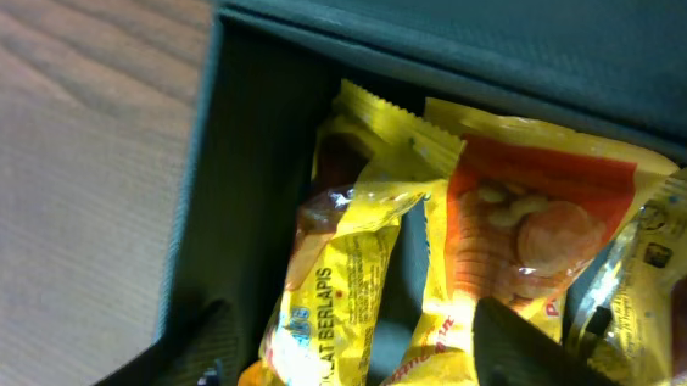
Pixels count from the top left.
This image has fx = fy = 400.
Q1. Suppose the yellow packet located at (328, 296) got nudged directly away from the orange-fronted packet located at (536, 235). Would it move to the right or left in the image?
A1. Left.

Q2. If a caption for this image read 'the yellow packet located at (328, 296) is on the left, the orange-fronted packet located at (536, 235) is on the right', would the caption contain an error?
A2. No.

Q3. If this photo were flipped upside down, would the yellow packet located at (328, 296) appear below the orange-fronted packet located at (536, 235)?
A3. No.

